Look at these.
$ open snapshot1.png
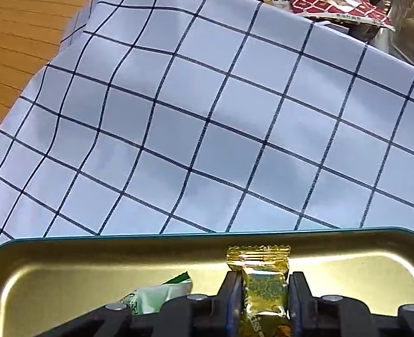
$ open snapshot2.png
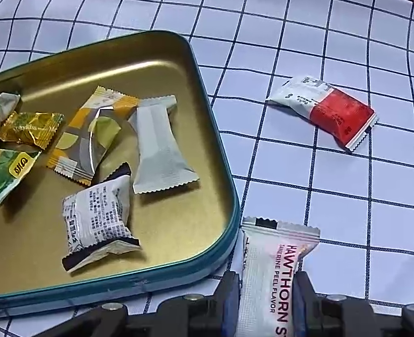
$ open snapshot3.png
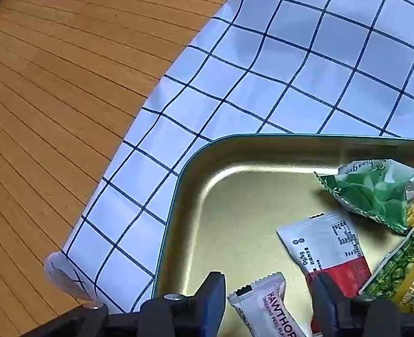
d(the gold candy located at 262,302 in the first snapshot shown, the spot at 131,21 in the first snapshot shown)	24.3 cm
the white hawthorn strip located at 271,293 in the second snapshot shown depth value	13.4 cm
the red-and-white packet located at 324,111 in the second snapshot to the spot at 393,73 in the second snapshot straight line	10.4 cm
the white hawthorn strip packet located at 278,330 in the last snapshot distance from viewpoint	19.6 cm
